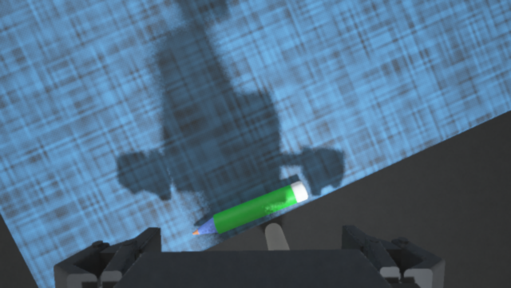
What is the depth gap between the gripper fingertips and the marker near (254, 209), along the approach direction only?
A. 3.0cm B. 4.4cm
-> A
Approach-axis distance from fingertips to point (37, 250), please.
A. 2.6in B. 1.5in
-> B
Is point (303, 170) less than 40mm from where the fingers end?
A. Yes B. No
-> B
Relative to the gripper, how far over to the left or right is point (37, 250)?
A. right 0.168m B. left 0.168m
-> B
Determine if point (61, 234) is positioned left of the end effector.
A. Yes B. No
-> A
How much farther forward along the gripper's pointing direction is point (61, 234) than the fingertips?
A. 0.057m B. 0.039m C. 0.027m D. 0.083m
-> B
